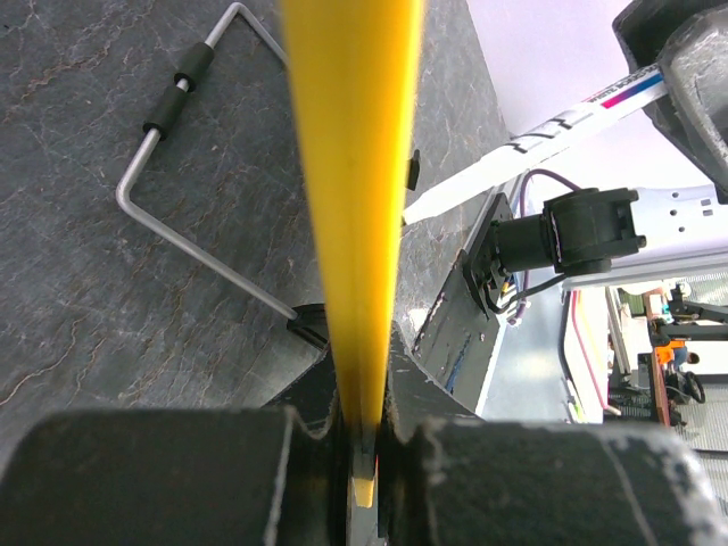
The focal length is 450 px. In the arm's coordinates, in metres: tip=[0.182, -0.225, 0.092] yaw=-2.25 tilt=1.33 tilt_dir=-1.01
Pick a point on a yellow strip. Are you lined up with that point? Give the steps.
Yellow strip: pixel (353, 50)
Spot straight below the gripper: (204, 354)
Error right in the picture: about -0.094 m (measured in the arm's xy plane; from this camera angle, the point appears right of the landing spot)
Error up in the picture: about 0.002 m
Picture right, in the arm's axes = (cos(yaw), sin(yaw)) = (cos(-2.25), sin(-2.25)) = (-0.628, -0.778)
Picture up, in the arm's axes = (-sin(yaw), cos(yaw)) = (0.778, -0.628)
Move = error right * picture right + error up * picture up = -0.094 * (-0.628, -0.778) + 0.002 * (0.778, -0.628) = (0.061, 0.072) m
Goal = tip + move = (0.182, -0.225) + (0.061, 0.072) = (0.243, -0.153) m
Length of the move = sqrt(0.061^2 + 0.072^2) = 0.094 m
Lined up (within 0.02 m)? 0.094 >= 0.02, so no
